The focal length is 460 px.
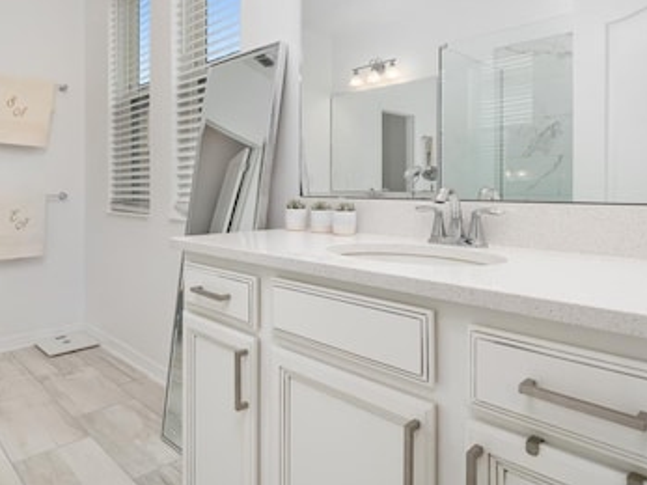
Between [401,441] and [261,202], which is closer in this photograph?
[401,441]

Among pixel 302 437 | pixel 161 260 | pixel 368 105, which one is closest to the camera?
pixel 302 437

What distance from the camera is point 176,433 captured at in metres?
1.89

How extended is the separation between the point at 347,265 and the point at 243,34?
1.36 meters

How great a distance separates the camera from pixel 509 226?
126 cm

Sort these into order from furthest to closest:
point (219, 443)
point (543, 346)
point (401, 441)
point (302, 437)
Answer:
1. point (219, 443)
2. point (302, 437)
3. point (401, 441)
4. point (543, 346)

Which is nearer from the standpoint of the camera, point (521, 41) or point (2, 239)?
point (521, 41)

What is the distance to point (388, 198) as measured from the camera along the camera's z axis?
1508mm

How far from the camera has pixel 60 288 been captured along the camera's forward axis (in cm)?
300

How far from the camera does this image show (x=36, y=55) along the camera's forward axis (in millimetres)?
2669

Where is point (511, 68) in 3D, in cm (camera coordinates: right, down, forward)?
(48, -46, 121)

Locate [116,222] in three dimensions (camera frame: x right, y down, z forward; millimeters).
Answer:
(-1302, -131, 2704)

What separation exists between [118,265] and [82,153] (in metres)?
0.90

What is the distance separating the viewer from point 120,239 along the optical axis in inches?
106

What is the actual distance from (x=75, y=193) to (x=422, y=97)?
8.50 ft

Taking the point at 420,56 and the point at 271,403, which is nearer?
the point at 271,403

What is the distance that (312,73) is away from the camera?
161 cm

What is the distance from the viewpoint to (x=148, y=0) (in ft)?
8.00

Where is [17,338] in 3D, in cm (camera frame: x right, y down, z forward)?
(-199, 61, 282)

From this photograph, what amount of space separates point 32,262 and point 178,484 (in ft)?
6.48

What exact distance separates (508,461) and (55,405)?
212 cm

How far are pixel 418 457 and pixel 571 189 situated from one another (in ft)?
2.35

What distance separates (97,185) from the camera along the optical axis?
2.87 meters
